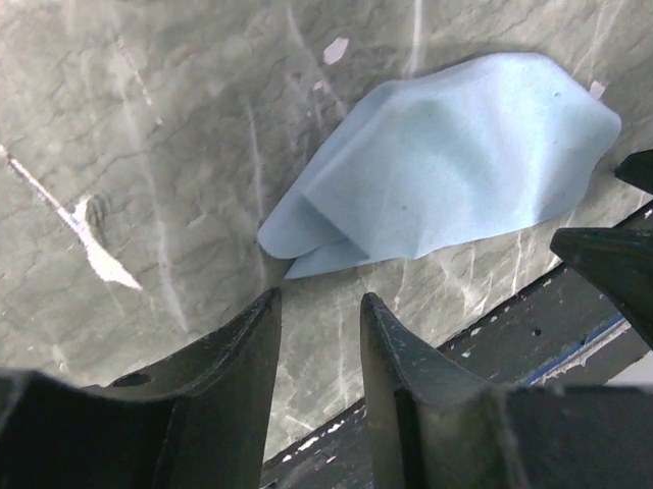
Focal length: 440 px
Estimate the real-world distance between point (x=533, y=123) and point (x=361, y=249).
7.4 centimeters
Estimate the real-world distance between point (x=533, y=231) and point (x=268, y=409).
13.3 centimeters
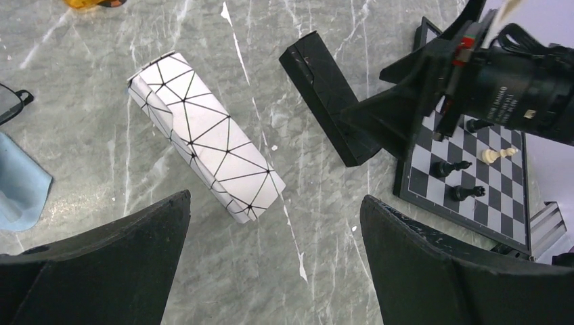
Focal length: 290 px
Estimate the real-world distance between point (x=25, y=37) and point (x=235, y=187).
21.1 centimeters
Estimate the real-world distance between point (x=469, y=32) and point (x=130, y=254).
24.1 centimeters
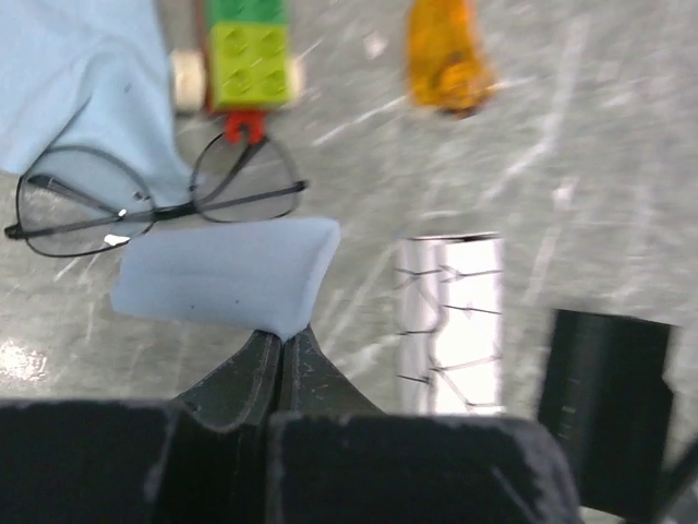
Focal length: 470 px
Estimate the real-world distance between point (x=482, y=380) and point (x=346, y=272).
10.4 centimeters
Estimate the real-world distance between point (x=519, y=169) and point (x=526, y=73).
6.4 centimeters
